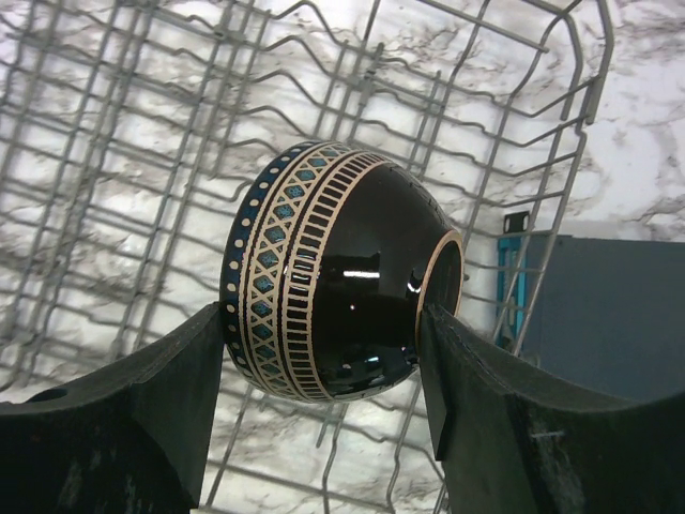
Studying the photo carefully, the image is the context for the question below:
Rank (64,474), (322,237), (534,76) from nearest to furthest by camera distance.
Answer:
(64,474) → (322,237) → (534,76)

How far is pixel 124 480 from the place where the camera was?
7.1 centimetres

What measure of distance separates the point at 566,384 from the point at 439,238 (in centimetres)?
7.1

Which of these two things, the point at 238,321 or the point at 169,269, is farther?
the point at 169,269

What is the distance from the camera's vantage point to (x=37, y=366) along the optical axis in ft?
1.125

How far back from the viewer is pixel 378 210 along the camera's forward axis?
0.432ft

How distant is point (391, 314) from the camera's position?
131 millimetres

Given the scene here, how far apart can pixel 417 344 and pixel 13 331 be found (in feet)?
1.175

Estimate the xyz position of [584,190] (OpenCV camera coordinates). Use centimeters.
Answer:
(23.1, -6.7, 40.1)

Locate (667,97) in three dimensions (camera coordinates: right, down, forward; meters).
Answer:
(0.319, -0.161, 0.411)

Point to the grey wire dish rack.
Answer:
[130, 161]

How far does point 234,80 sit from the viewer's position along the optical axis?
0.362 metres

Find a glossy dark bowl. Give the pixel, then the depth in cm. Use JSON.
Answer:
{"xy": [333, 269], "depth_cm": 12.4}

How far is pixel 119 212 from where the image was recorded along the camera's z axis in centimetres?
35.0

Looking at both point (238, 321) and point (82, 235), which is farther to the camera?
point (82, 235)

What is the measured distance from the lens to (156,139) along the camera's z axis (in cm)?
35.3

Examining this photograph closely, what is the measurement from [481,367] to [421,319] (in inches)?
2.04

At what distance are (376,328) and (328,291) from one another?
0.020 metres

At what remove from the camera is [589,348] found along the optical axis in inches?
13.97
